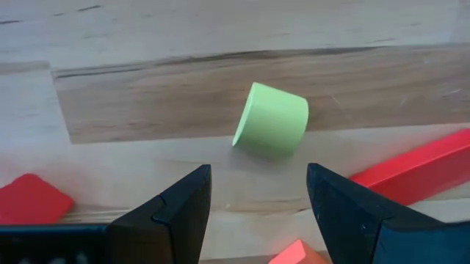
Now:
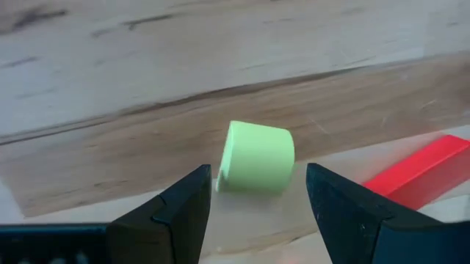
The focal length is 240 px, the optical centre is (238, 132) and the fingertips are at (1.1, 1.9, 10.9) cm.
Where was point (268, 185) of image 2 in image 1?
[279, 149]
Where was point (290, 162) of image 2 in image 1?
[301, 131]
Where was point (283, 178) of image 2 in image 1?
[293, 145]
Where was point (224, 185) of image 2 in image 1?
[239, 142]
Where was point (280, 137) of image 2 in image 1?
[297, 105]
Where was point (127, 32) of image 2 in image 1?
out of view
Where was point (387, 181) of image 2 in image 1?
[392, 167]
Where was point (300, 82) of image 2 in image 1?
[321, 54]
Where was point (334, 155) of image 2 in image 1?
[347, 131]
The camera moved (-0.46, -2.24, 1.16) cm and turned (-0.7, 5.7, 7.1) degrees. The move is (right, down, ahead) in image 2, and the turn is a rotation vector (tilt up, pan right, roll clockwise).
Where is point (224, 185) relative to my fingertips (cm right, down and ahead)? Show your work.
Same point in image 1: (239, 142)
Lens distortion: small
With the camera's turn undone = (239, 142) rotated by (0.7, -5.7, -7.1) degrees = (216, 140)
Disparity in y = 140 − 185 = -45 px
Pixels from centre = 140 − 132 = 8 px
Depth = (focal length × move down − pixels from centre × move ahead) / disparity = (240 × (-2.24) − 8 × 1.16) / (-45) = (-537.6 − 9.28) / (-45) = -546.88 / (-45) = 12.2 cm
Right of the camera = (x − centre x) × depth / focal length = (224 − 238) × 12.2 / 240 = -0.7 cm
Down from the camera = (y − centre y) × depth / focal length = (185 − 132) × 12.2 / 240 = 2.7 cm
From the fingertips = (right, down, depth) − fingertips = (-0.7, 2.7, 12.2) − (1.1, 1.9, 10.9) = (-1.8, 0.8, 1.3) cm
Between the fingers? maybe
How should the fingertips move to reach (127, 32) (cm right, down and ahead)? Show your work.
Same point in image 1: out of view, so can't triangulate
Depth by eye ≈ 9.3 cm
Right of the camera = (x − centre x) × depth / focal length = (127 − 238) × 9.3 / 240 = -4.3 cm
Down from the camera = (y − centre y) × depth / focal length = (32 − 132) × 9.3 / 240 = -3.9 cm
From the fingertips = (right, down, depth) − fingertips = (-4.3, -3.9, 9.3) − (1.1, 1.9, 10.9) = (-5.4, -5.8, -1.6) cm
Between the fingers? no
